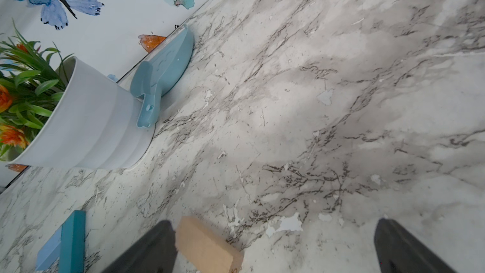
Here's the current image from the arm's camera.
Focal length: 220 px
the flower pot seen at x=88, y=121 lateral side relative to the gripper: left
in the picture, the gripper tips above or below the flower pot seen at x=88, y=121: below
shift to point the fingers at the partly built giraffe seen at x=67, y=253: left: 27.7 cm, down: 20.3 cm
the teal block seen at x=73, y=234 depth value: 30.6 cm
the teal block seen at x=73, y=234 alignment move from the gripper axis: left: 28.3 cm, down: 19.4 cm
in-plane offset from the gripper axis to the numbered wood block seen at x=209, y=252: left: 5.4 cm, down: 9.6 cm
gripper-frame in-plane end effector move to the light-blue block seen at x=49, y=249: left: 33.1 cm, down: 22.6 cm
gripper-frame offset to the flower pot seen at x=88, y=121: left: 20.9 cm, down: 3.1 cm, forward: 15.0 cm
